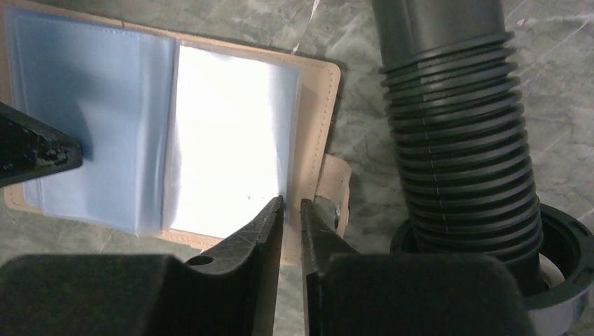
(1) What's the depth of point x=196, y=142 in this frame? Report lengths in centimeters.
Solution: It's 14.7 cm away.
(2) What's the depth of point x=105, y=199 in this frame? Report lengths in centimeters.
Solution: It's 15.3 cm away.
(3) What's the depth of point x=221, y=206 in this frame? Report lengths in centimeters.
Solution: It's 15.5 cm away.
